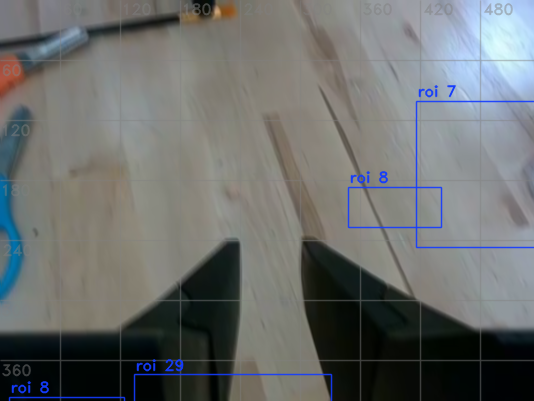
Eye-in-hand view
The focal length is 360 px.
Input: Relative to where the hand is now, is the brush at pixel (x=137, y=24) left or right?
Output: left
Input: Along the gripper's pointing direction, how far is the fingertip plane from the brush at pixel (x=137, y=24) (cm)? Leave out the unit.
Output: 18.7
